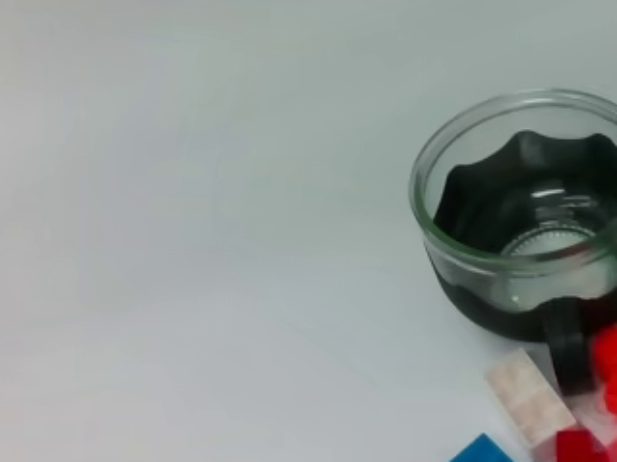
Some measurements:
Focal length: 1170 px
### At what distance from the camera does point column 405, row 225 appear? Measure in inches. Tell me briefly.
The camera is separated from point column 405, row 225 by 16.7in.

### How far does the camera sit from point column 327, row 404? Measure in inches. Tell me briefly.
From where the picture was taken, point column 327, row 404 is about 15.1in away.

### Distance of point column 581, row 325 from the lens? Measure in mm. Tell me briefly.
In this image, the depth of point column 581, row 325 is roughly 337mm.

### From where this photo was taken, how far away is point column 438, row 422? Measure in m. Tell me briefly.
From where the picture was taken, point column 438, row 422 is about 0.365m away.

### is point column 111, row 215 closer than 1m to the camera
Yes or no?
yes

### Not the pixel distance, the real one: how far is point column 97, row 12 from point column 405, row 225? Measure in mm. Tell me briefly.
The Euclidean distance from point column 97, row 12 to point column 405, row 225 measures 242mm.

